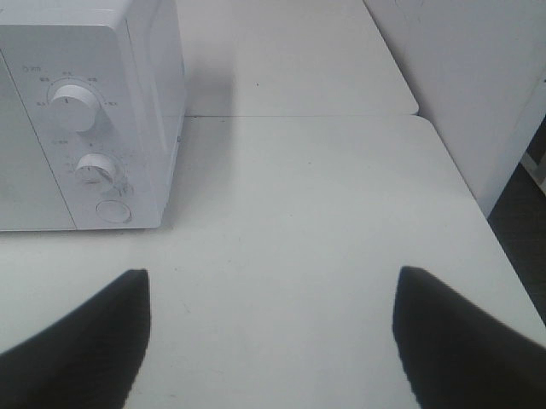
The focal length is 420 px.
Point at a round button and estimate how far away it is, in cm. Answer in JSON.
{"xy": [74, 106], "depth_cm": 35.3}
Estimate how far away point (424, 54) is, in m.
0.72
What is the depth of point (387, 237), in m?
0.51
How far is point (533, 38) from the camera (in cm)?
45.2
